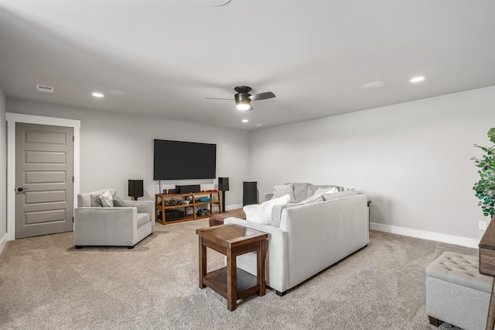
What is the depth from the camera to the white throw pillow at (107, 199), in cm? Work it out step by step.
Edge pixels: (107, 189), (107, 207)
True size across the line of sight: about 27.0 cm
Apparent size = 207 - 189 = 18 px
Focal length: about 260 px
Distance = focal length * true size / apparent size = 260 * 27.0 / 18 = 390.0 cm
